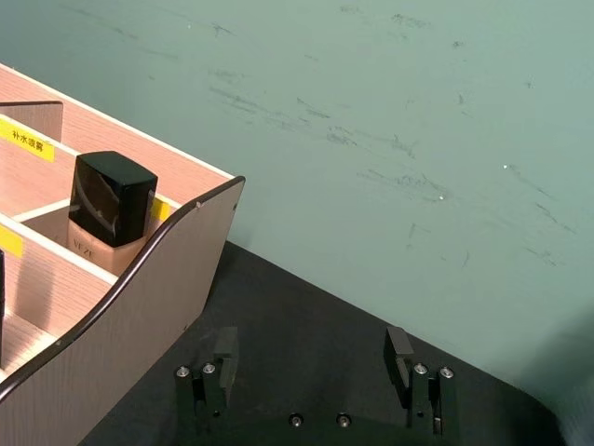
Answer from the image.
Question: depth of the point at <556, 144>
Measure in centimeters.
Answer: 32.5 centimeters

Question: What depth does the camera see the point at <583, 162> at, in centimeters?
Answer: 32.3 centimeters

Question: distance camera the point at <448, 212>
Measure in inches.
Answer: 14.7 inches

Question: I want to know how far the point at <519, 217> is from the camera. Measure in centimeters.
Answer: 35.4 centimeters

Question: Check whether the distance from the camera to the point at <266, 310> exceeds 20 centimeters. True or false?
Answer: True

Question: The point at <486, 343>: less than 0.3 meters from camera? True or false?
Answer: False

